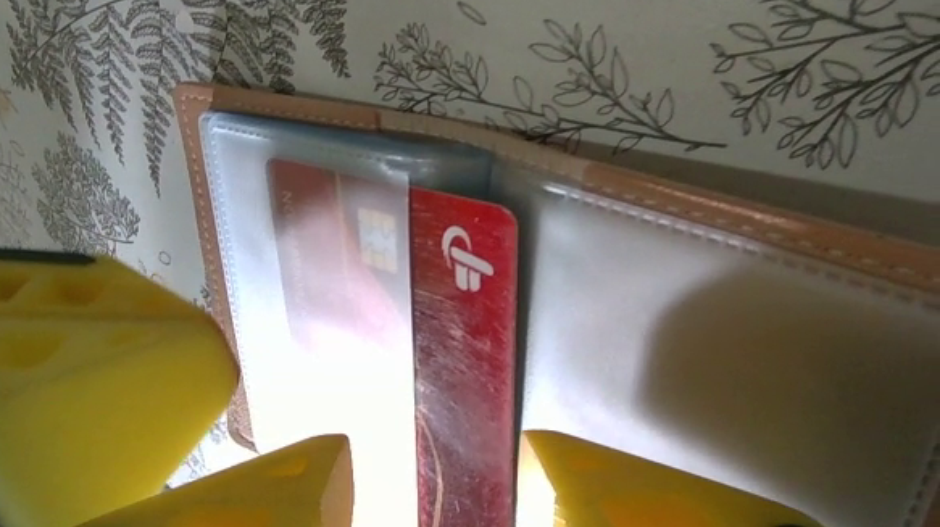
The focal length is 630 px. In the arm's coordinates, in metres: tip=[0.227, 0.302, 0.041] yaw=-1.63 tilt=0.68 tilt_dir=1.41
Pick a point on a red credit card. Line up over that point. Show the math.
Red credit card: pixel (465, 239)
Where the gripper would land: (502, 401)
Gap right in the image ≈ -0.007 m
Gap up in the image ≈ 0.029 m
Image right, in the arm's axes = (cos(yaw), sin(yaw)) = (cos(-1.63), sin(-1.63)) = (-0.059, -0.998)
Image up, in the arm's axes = (-sin(yaw), cos(yaw)) = (0.998, -0.059)
Move = gap right · image right + gap up · image up = -0.007 · (-0.059, -0.998) + 0.029 · (0.998, -0.059) = (0.029, 0.005) m
Target = tip + move = (0.227, 0.302) + (0.029, 0.005) = (0.256, 0.307) m
Length of the move = √(0.029² + 0.005²) = 0.029 m
Already lined up (within 0.02 m)? 0.029 ≥ 0.02, so no
